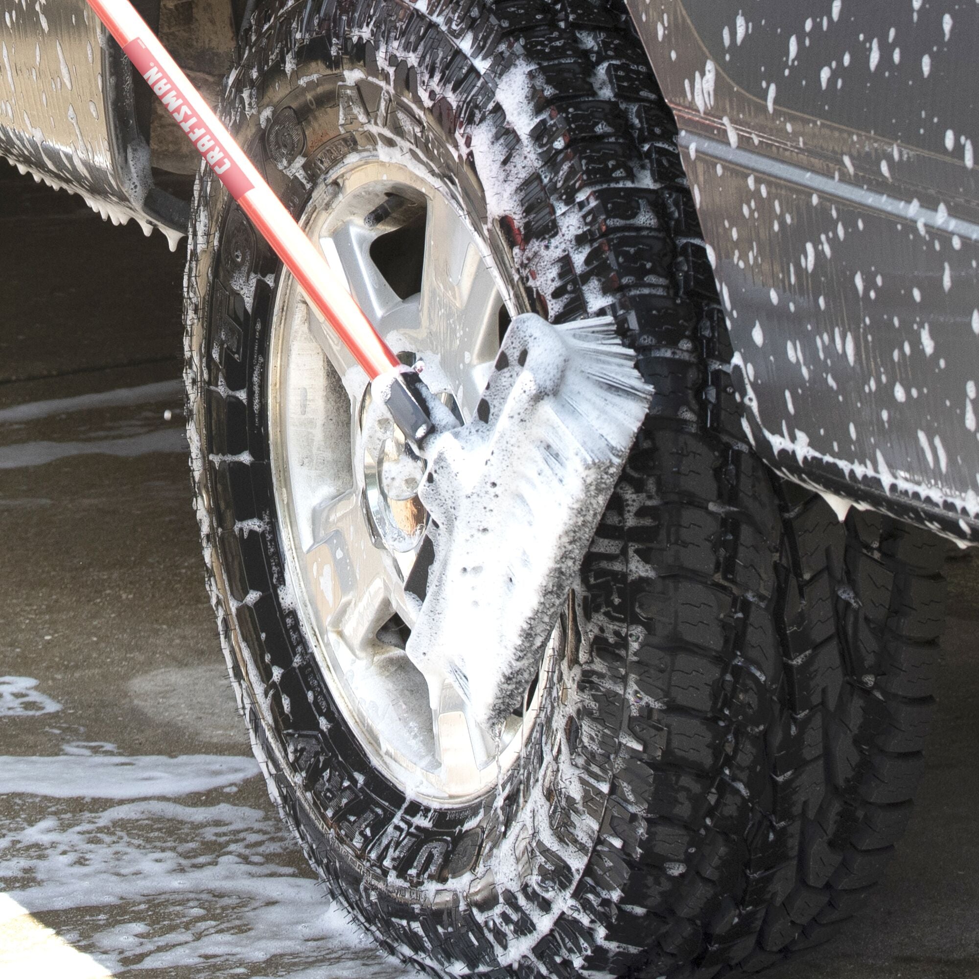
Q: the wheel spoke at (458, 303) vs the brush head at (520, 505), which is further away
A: the wheel spoke
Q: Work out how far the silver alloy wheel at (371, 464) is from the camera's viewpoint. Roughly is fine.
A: about 5 feet
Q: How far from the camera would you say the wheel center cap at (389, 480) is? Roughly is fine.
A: about 5 feet
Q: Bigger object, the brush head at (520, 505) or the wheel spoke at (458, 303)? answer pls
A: the brush head
